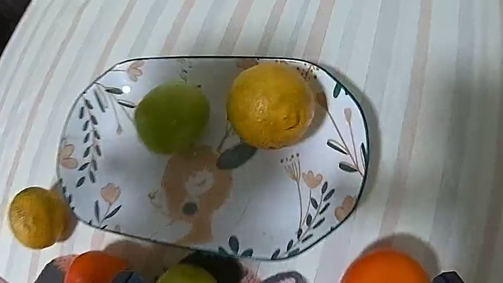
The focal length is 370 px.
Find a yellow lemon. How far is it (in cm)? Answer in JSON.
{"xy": [270, 104], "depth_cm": 23.9}
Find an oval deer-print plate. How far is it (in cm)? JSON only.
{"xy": [228, 196], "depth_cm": 28.6}
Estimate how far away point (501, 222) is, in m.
0.26
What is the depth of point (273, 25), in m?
0.33
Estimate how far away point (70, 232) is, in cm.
31.0
